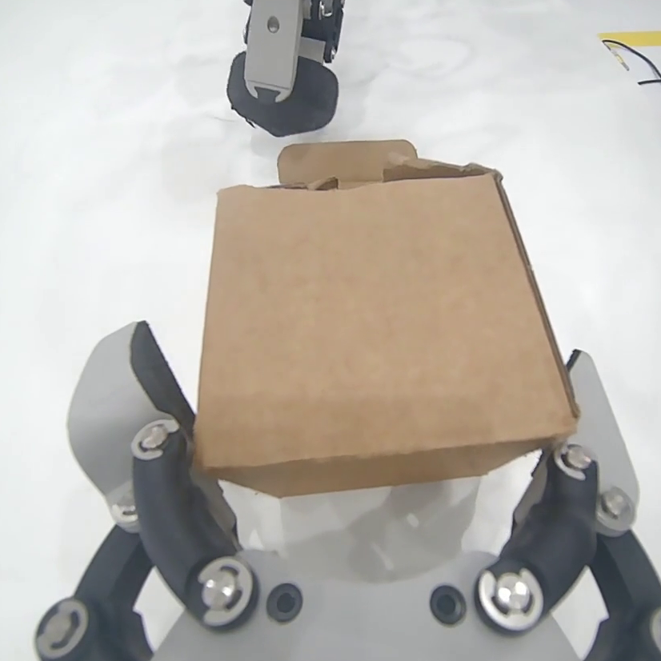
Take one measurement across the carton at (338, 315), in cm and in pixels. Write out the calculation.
Actual span ~ 8.1 cm
Endpoints: (204, 329), (540, 295)
Apparent span = sqrt((540 - 204)**2 + (329 - 295)**2) = 338 px
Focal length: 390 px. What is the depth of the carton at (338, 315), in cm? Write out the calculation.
Distance from the camera = focal length * actual span / apparent span = 390 * 8.1 / 338 = 9.3 cm
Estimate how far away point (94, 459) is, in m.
0.078
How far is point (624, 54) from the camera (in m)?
1.287
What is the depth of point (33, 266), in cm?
19.8
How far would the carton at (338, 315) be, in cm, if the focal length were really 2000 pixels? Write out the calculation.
Distance from the camera = focal length * actual span / apparent span = 2000 * 8.1 / 338 = 47.9 cm
